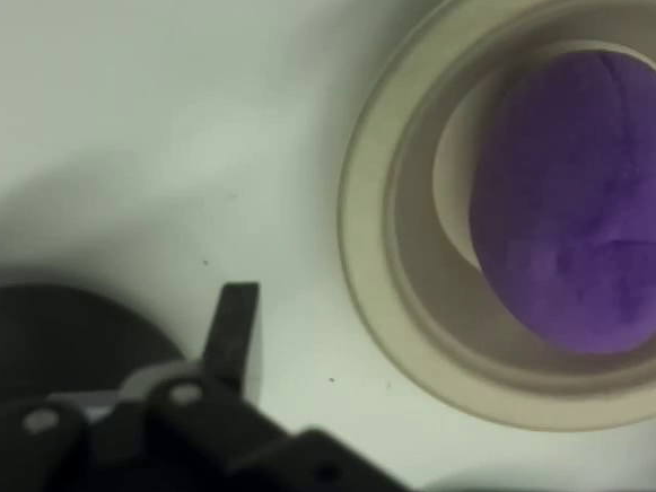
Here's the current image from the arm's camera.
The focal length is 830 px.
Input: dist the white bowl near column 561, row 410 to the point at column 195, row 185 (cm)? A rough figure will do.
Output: Roughly 14 cm in a straight line.
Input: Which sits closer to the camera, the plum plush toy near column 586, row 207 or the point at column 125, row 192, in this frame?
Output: The nearer one is the plum plush toy near column 586, row 207.
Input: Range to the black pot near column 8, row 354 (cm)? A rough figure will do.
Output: 24 cm, roughly.
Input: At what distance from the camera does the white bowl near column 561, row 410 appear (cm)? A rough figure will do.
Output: It's roughly 28 cm from the lens.
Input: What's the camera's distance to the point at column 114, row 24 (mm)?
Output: Estimated at 250 mm.
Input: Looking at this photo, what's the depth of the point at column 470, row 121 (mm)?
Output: 259 mm, roughly.
